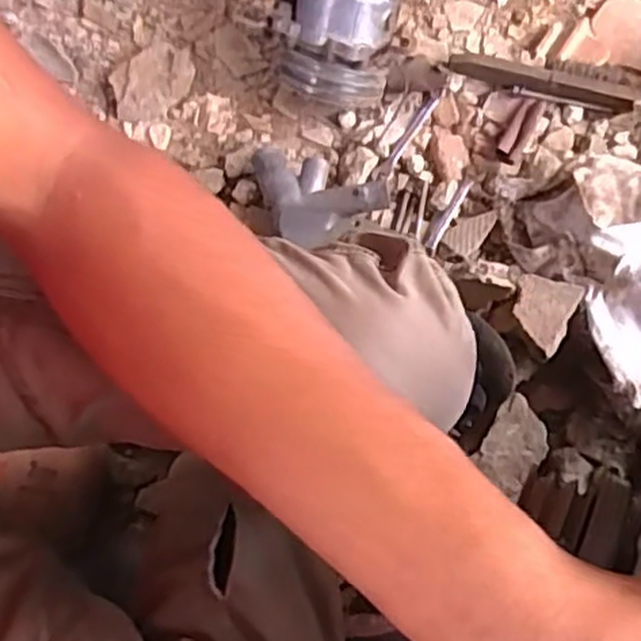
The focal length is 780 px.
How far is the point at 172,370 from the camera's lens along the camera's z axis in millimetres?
288

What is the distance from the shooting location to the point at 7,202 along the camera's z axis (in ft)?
1.019

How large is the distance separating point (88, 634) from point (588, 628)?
0.321m

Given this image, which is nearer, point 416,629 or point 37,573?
point 416,629

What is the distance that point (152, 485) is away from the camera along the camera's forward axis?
0.814m

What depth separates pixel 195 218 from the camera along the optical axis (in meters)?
0.302

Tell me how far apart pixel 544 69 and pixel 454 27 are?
0.459ft

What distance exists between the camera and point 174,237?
29.8 centimetres

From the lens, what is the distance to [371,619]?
0.756 meters

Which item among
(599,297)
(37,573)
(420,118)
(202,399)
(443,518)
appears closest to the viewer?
(443,518)

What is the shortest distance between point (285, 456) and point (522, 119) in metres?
0.761

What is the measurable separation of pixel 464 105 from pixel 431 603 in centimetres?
81.5

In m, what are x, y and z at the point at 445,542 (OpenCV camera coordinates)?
(0.040, 0.070, 0.247)

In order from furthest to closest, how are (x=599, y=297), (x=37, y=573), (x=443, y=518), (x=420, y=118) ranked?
(x=420, y=118) → (x=599, y=297) → (x=37, y=573) → (x=443, y=518)

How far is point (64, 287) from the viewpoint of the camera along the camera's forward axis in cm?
31.8

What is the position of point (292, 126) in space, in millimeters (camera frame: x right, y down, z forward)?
(-36, -245, 978)

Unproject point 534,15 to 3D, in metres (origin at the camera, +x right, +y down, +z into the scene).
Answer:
(0.287, -0.409, 1.013)

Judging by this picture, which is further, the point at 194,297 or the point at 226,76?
the point at 226,76

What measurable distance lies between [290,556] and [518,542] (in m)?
0.333

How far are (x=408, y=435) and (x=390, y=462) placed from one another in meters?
0.011

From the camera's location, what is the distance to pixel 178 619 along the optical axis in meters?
0.486

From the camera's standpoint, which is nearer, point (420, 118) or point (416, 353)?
point (416, 353)

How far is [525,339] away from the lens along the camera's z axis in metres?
0.811
